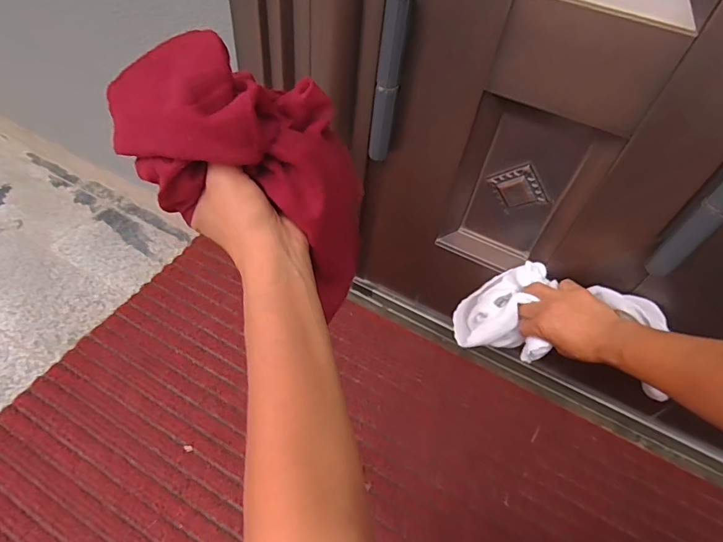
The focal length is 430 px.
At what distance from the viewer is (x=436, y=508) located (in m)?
0.595

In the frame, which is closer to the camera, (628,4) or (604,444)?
(628,4)

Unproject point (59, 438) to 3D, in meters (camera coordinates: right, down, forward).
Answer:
(-0.427, 0.237, 0.608)

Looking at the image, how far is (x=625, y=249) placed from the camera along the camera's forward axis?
541 millimetres

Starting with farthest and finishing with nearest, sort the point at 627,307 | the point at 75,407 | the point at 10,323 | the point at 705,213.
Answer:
the point at 10,323, the point at 75,407, the point at 627,307, the point at 705,213

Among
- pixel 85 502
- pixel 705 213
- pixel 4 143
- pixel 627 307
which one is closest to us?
pixel 705 213

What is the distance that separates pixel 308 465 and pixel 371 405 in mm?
447

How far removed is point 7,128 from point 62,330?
0.641m

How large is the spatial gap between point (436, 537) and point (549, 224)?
0.441m

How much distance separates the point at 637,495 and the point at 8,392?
95.6cm

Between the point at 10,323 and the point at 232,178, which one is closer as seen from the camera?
the point at 232,178

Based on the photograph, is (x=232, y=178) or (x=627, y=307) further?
(x=627, y=307)

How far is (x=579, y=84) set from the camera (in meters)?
0.416

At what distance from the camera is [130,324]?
28.82 inches

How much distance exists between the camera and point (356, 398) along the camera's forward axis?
2.252 ft

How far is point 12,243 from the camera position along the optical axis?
0.823 meters

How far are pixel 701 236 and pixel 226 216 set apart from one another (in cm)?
45.8

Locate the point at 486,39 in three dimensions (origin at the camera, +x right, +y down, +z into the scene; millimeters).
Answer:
(125, -231, 429)

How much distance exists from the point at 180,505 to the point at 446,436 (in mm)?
387

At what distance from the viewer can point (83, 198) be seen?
91.2cm

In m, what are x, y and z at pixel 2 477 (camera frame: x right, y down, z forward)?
(-0.478, 0.276, 0.572)

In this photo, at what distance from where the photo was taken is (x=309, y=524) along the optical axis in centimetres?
23.5

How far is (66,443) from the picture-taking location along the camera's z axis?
0.606 metres
